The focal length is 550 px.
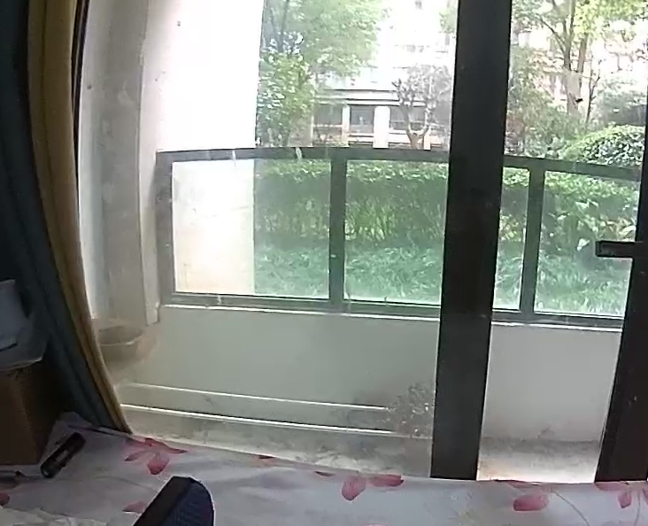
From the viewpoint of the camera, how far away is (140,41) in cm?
73.6

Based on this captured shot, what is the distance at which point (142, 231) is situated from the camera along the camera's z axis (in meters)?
0.81

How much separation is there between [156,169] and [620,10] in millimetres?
686

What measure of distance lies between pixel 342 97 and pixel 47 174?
0.39m

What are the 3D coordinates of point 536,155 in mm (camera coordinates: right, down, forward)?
(264, -143, 651)

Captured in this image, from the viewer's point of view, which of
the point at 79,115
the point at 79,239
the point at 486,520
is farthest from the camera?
the point at 79,115

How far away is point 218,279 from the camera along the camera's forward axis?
81.0cm

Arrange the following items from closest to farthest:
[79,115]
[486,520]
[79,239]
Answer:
[486,520]
[79,239]
[79,115]

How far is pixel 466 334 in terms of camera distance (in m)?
0.69

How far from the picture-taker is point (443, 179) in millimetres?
699

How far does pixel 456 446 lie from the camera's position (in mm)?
709

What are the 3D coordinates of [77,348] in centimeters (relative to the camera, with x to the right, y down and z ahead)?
(-33.1, 10.1, 66.5)

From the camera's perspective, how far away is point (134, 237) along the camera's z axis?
810 mm

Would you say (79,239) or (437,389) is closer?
(79,239)

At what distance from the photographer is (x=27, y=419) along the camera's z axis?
0.61m

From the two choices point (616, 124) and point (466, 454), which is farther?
point (466, 454)

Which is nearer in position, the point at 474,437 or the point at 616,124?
the point at 616,124

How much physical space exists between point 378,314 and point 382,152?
223mm

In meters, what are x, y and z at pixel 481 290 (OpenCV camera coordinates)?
(0.199, 0.034, 0.674)

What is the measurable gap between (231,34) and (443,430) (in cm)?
63.5

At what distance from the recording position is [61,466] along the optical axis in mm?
618

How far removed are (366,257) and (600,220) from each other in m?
0.32

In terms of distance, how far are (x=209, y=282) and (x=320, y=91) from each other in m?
0.32
